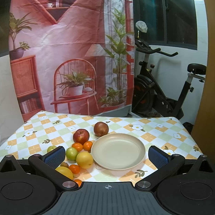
The empty beige plate near x=119, y=151 is less than 60 cm from camera, true?
(A) No
(B) Yes
B
Tell me how far into the scene the yellow citrus near x=84, y=159 sits, measured from the camera.
(A) 36.4 cm
(B) 224.8 cm
(C) 122.5 cm
(D) 66.8 cm
A
depth of the dark red-brown fruit near x=101, y=128
(A) 88.8 cm
(B) 52.4 cm
B
nearer the camera? the exercise bike near x=160, y=93 or the spot at pixel x=36, y=148
(A) the exercise bike near x=160, y=93
(B) the spot at pixel x=36, y=148
B
From the camera's point of view, is the printed backdrop near x=71, y=57 more than 200 cm away?
(A) Yes
(B) No
B
How long would a straight line from the red apple near x=80, y=135 to the empty beige plate near x=119, y=151 be?
(A) 5.9 cm
(B) 15.5 cm
(C) 25.3 cm
(D) 9.5 cm
B
